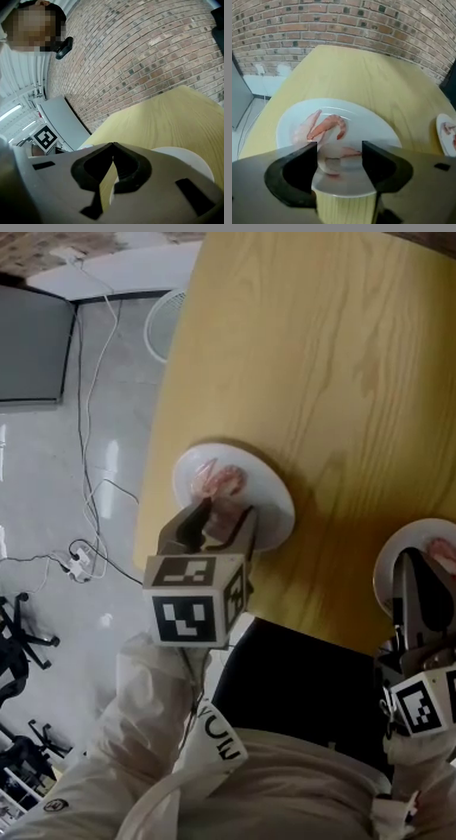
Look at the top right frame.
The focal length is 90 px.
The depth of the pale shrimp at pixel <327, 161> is 106 mm.
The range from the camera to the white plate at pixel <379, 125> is 134 mm.
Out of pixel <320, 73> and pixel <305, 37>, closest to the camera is pixel <320, 73>.
